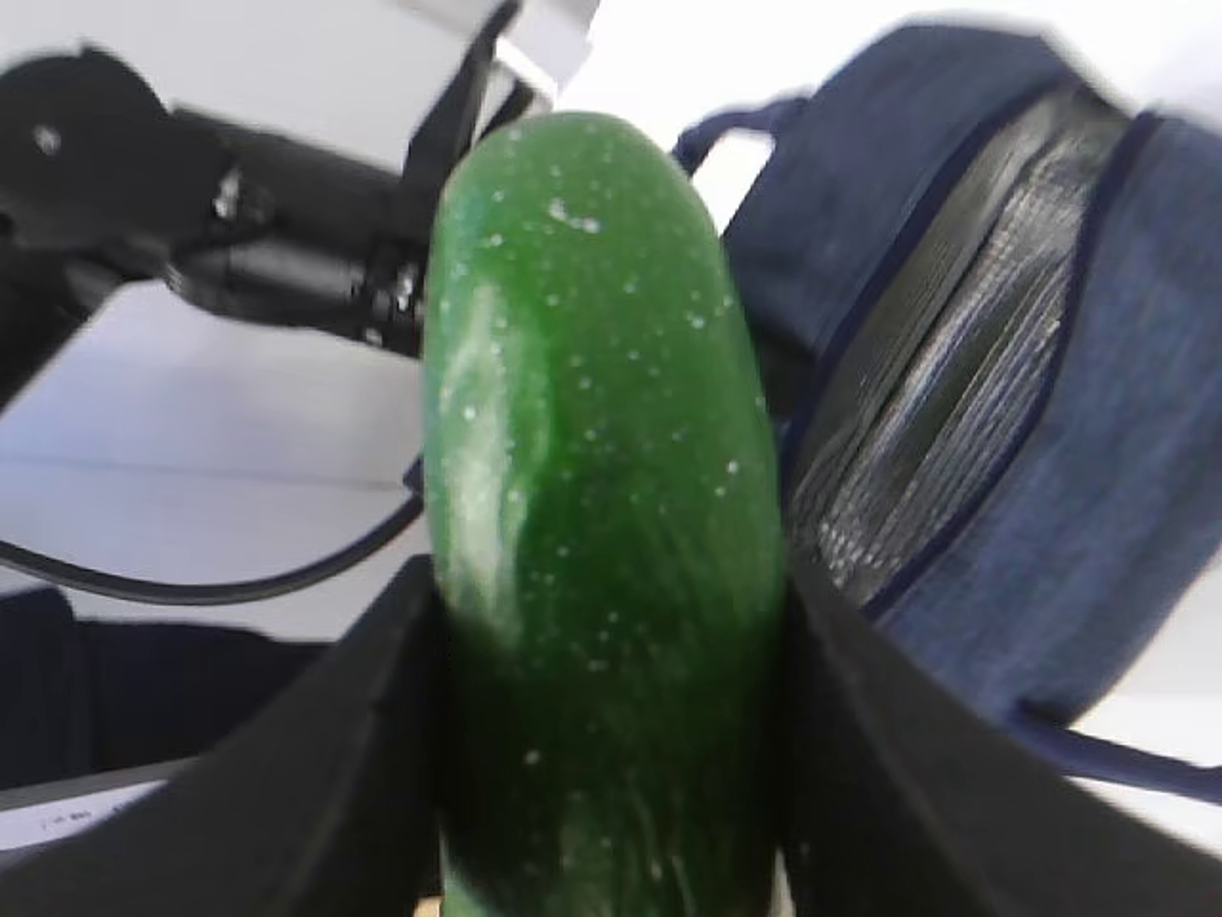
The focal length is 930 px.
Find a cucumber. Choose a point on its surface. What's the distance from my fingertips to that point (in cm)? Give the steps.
Where the fingertips would meet: pixel (606, 619), depth ≈ 12.1 cm
Cucumber: pixel (600, 463), depth ≈ 9.3 cm
Forward = object depth − fingertip depth = 9.3 − 12.1 = -2.8 cm
Right of the fingertips ≈ 0.0 cm
Down from the fingertips ≈ -2.1 cm
Total distance = √(forward² + right² + down²) = √((-2.8)² + 0.0² + (-2.1)²) = 3.5 cm
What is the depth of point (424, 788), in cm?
9.5
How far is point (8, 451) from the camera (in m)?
1.085
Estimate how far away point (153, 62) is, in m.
0.907
